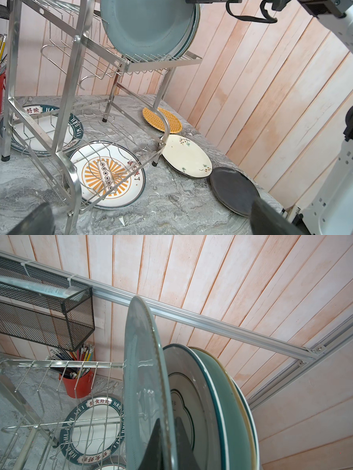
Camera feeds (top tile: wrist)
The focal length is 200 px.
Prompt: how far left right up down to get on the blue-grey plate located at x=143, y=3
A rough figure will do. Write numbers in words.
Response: One centimetre left, six centimetres up

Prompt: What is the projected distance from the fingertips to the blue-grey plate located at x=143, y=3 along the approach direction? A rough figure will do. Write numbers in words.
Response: Forty centimetres

